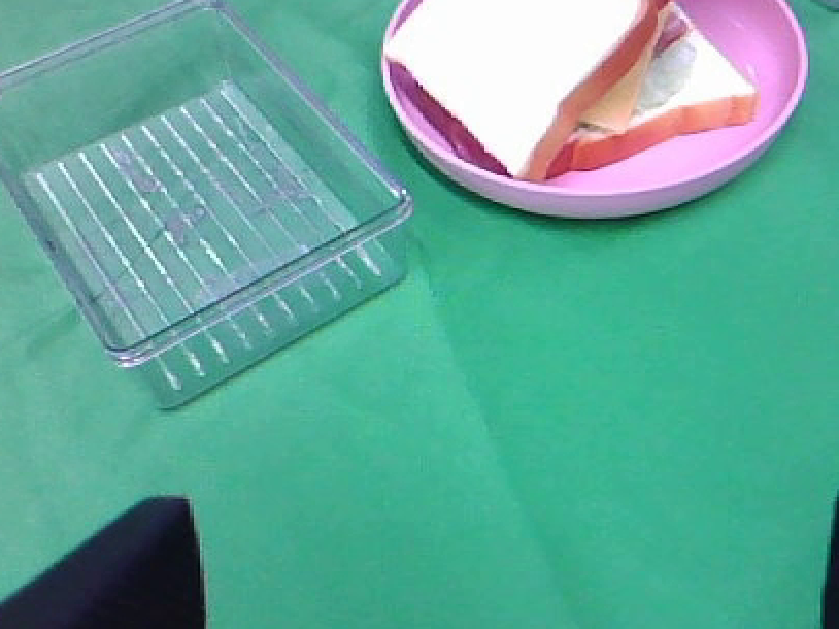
The sideways and vertical offset from the gripper's axis to the bread slice at (543, 11) is 2.1 centimetres to the right and 2.8 centimetres up.
Ignoring sideways offset, the bread slice at (543, 11) is ahead of the fingertips along the gripper's pointing direction by 37.9 centimetres.
